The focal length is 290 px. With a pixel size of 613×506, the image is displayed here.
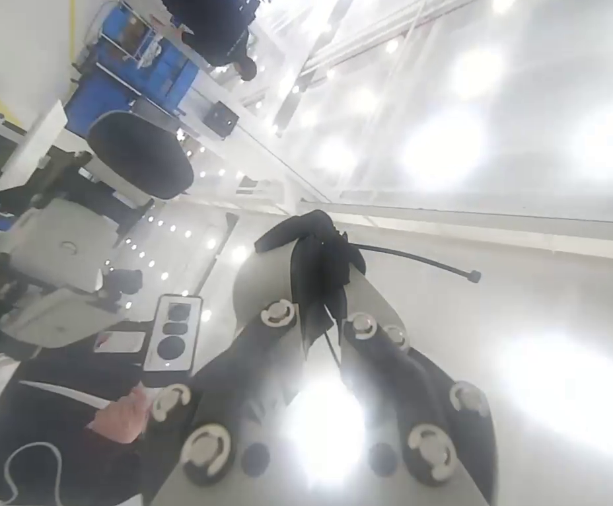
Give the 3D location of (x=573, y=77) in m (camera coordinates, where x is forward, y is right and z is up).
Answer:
(5.268, 5.177, 3.388)

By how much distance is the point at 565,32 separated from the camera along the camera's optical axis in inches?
224.17

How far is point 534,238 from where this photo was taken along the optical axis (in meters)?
4.655

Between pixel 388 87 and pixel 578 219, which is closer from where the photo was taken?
pixel 578 219

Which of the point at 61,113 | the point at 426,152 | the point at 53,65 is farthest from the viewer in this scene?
the point at 426,152

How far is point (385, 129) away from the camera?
8412 millimetres

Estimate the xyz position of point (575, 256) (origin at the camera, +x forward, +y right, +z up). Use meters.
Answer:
(4.548, 4.457, -0.058)

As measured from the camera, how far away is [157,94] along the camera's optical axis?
5.710 m

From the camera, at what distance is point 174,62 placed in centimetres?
549.7

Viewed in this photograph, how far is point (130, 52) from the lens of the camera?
16.609 feet

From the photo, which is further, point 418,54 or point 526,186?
point 418,54

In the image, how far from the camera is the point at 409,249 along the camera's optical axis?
6.761 metres

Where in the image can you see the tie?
(414, 256)

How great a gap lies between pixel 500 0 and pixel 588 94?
4.273 m

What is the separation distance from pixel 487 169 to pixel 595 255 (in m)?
2.485

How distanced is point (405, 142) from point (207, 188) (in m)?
7.889

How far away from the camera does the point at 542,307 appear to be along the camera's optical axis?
4628 mm

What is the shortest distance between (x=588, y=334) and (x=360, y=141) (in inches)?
276.57
